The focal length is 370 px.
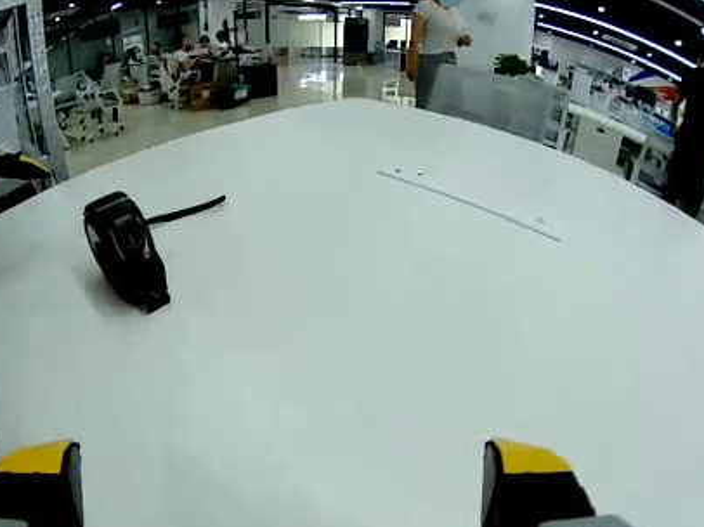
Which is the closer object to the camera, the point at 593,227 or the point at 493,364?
the point at 493,364

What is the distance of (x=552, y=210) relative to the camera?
0.583 m

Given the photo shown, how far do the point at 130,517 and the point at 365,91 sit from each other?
19.005 ft

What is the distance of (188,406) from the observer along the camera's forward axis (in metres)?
0.225

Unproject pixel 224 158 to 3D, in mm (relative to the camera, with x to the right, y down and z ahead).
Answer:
(-262, -224, 718)

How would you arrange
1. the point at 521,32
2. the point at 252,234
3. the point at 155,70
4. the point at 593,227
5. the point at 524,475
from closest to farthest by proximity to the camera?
the point at 524,475 → the point at 252,234 → the point at 593,227 → the point at 521,32 → the point at 155,70

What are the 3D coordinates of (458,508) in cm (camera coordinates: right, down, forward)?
(7.1, 14.5, 17.9)

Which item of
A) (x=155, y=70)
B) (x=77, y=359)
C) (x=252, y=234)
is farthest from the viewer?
(x=155, y=70)

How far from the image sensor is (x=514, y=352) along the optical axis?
295 mm

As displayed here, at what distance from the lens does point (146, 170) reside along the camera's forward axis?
26.01 inches

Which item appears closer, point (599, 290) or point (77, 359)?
point (77, 359)

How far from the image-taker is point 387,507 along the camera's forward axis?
0.180 meters

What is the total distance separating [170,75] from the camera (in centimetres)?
471.4

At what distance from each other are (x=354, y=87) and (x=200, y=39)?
323.1 cm

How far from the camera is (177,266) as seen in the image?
373 millimetres

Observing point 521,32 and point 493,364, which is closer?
point 493,364

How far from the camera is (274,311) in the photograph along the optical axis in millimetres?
322

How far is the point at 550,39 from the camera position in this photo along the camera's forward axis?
4975 millimetres

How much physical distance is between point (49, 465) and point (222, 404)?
173 mm

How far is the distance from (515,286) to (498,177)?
0.398 m

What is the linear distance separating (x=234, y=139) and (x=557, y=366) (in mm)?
847

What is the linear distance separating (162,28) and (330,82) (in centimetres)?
371.2

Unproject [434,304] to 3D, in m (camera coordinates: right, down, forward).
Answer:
(0.080, 0.038, 0.345)
